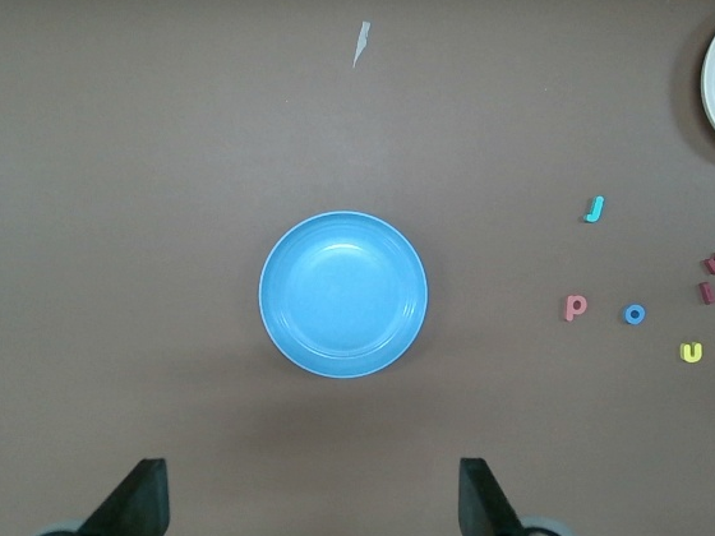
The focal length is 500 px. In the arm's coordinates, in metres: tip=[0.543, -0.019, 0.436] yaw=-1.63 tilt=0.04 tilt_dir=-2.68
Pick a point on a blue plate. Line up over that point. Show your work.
Blue plate: pixel (344, 283)
Spot straight below the gripper: (329, 288)
Error right in the image ≈ 0.018 m
Error up in the image ≈ 0.005 m
Image right, in the arm's axes = (cos(yaw), sin(yaw)) = (cos(-1.63), sin(-1.63)) = (-0.059, -0.998)
Image up, in the arm's axes = (-sin(yaw), cos(yaw)) = (0.998, -0.059)
Move = error right × image right + error up × image up = 0.018 × (-0.059, -0.998) + 0.005 × (0.998, -0.059) = (0.004, -0.018) m
Goal = tip + move = (0.543, -0.019) + (0.004, -0.018) = (0.547, -0.037) m
Distance to move = √(0.004² + (-0.018)²) = 0.018 m
Lined up already (within 0.02 m)? 0.018 < 0.02, so yes
